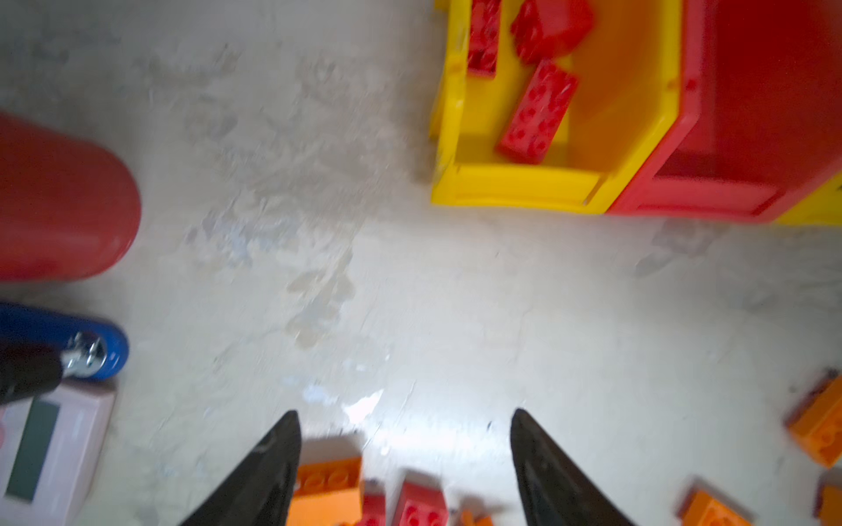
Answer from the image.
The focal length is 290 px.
> Reading the image from right to left, which do you come to first, the red pencil cup at (59, 201) or the chunky orange studded plastic brick at (326, 483)?
The chunky orange studded plastic brick
> A person stands across from the camera looking straight at it. To that person, is the red pencil cup at (59, 201) on the left or right side of the chunky orange studded plastic brick at (326, 483)?
Right
